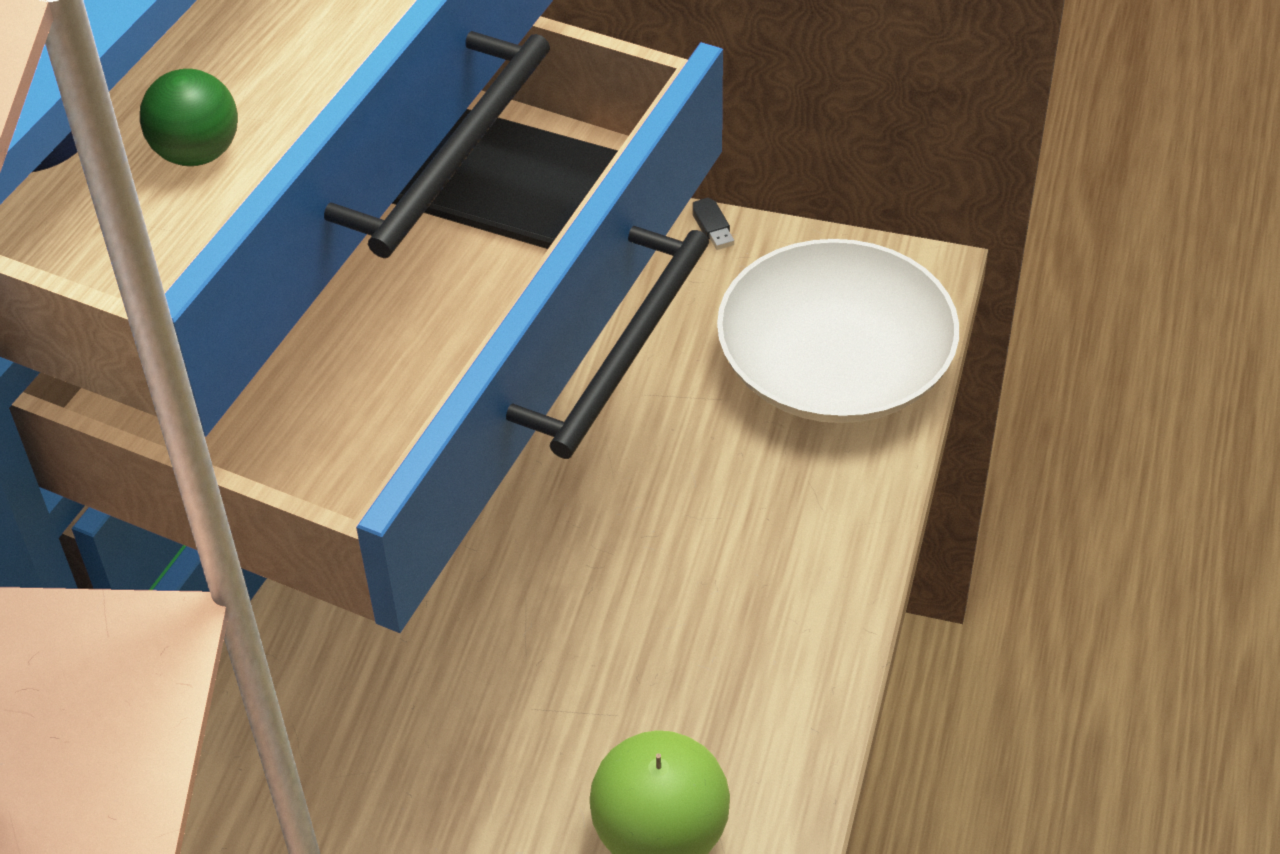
**Question:** Given the USB stick located at (712, 222) and the ball located at (188, 117), return the one farther from the camera.
**Answer:** the USB stick

**Question:** Camera-to-bowl located at (838, 330) range? Answer in feet. Roughly is fine.
**Answer:** 4 feet

**Question:** Does the spot at (1172, 763) lie beyond 20 feet of the camera?
**Answer:** no

**Question:** How far back from the lens is the spot at (1029, 777)? Answer in feet. Roughly is fine.
**Answer:** 6 feet

